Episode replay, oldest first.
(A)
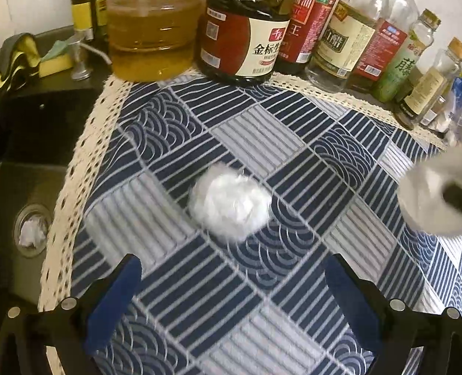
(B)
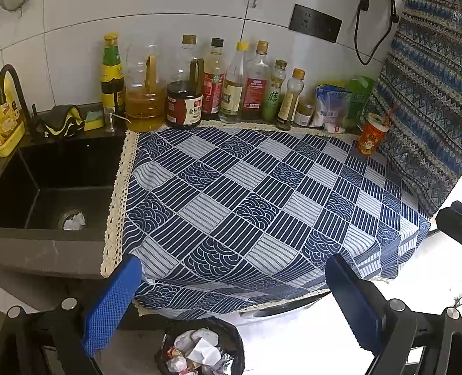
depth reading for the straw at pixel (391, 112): 0.625 m
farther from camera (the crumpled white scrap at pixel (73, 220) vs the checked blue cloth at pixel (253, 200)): The crumpled white scrap
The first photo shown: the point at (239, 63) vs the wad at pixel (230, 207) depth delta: 0.082 m
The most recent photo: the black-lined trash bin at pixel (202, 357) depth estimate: 0.519 m
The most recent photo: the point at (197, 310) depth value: 0.497 m
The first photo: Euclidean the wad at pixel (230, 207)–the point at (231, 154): 0.080 m
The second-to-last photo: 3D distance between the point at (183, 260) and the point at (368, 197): 0.201 m
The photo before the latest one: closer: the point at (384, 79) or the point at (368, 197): The point at (368, 197)
